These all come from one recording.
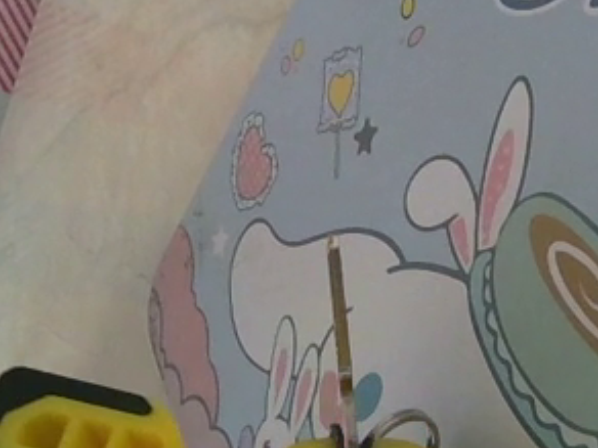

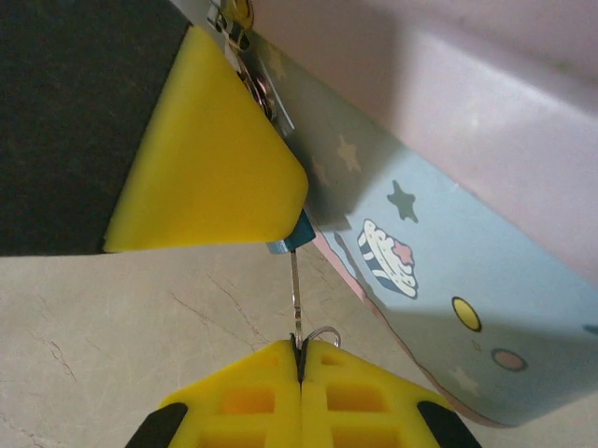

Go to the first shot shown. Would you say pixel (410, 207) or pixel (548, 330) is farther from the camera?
pixel (410, 207)
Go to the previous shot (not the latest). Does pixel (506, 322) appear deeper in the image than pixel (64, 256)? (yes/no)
no
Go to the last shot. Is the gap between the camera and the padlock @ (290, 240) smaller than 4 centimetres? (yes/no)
no
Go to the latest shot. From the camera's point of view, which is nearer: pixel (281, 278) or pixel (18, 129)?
pixel (18, 129)
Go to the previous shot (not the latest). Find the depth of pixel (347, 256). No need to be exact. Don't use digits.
thirteen centimetres
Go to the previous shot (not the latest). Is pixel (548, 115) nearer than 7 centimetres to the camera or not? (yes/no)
no
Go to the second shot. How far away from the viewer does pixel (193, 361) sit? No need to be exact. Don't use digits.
sixteen centimetres
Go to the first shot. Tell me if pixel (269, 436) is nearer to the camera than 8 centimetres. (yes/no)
no
